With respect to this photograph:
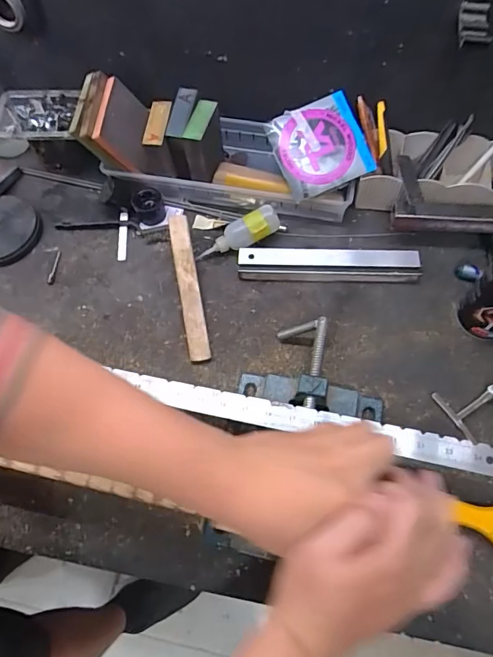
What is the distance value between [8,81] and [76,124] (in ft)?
0.561

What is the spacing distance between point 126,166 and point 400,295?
40.0 centimetres

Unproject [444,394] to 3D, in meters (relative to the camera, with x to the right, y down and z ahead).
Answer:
(0.224, 0.075, 0.495)

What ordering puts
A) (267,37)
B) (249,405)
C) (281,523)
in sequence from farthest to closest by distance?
1. (267,37)
2. (249,405)
3. (281,523)

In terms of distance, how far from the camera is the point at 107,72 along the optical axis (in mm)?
590

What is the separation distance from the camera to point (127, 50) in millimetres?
564

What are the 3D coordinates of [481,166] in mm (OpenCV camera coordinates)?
(313, -216, 579)

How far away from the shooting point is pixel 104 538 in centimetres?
45.5

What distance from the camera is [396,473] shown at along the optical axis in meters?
0.378

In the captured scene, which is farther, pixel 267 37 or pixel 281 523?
pixel 267 37

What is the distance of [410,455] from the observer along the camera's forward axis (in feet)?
1.380

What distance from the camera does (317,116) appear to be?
551 millimetres

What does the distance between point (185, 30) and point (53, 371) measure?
0.467m

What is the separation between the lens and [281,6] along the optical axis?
0.484 meters

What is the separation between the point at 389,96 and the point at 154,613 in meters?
1.152

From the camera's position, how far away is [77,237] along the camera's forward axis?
61.4 centimetres

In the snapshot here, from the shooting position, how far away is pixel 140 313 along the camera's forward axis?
560mm

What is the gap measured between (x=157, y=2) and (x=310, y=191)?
0.925 feet

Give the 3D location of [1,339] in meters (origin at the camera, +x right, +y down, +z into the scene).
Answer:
(-0.151, 0.007, 0.269)

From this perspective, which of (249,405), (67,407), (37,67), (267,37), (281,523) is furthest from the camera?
(37,67)

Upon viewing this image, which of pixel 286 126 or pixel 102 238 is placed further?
pixel 102 238

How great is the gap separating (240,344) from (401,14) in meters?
0.401
